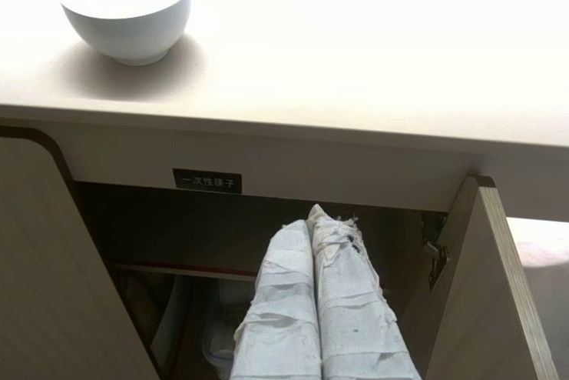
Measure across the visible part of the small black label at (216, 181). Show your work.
Actual span ≈ 6.8 cm
Endpoints: (174, 178), (241, 184)
Apparent span = √((241 - 174)² + (184 - 178)²) = 67 px
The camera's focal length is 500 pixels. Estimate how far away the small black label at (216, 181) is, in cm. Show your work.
Distance = focal length · actual span / apparent span = 500 · 6.8 / 67 = 50.7 cm
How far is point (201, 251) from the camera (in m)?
0.867
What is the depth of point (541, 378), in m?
0.345
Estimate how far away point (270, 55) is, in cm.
48.2
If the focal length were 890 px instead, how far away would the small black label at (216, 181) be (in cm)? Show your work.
Distance = focal length · actual span / apparent span = 890 · 6.8 / 67 = 90.3 cm
